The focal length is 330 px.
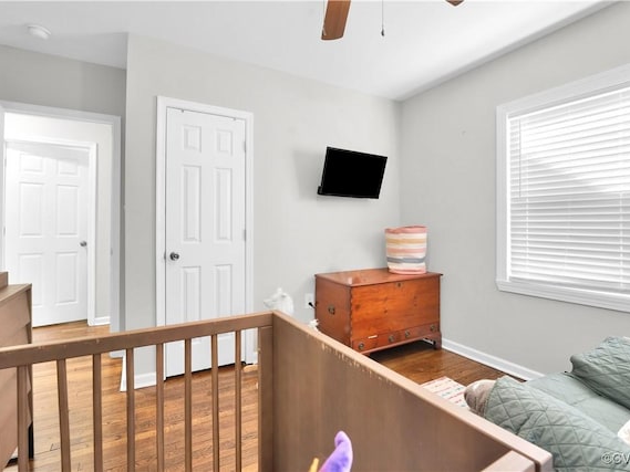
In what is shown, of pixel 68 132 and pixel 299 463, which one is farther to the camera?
pixel 68 132

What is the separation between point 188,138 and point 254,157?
54 centimetres

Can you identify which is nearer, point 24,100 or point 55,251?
point 24,100

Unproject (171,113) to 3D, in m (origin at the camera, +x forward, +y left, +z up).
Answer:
(2.50, 1.09, 0.93)

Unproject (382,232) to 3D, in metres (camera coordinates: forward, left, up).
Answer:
(3.54, -0.73, 0.04)

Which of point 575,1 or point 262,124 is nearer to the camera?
point 575,1

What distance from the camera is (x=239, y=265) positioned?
2.77 meters

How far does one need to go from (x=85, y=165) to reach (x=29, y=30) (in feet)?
6.49

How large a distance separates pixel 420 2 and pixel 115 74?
252cm

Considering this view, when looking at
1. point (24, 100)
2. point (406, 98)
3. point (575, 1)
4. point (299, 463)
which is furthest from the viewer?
point (406, 98)

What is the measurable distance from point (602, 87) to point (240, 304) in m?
2.99

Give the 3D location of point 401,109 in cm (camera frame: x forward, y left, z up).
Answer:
(364, -96, 140)

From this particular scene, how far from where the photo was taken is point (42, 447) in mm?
1765

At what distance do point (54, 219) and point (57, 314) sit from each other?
1.11m

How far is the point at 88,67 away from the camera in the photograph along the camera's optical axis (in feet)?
9.00

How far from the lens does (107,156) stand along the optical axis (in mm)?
3790

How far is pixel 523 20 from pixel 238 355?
272cm

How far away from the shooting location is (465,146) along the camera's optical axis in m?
2.94

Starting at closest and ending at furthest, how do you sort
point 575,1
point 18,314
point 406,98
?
point 18,314
point 575,1
point 406,98

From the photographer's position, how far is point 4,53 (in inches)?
96.9

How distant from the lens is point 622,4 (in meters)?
2.00

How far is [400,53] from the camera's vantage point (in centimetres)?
261

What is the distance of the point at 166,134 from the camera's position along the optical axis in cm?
248
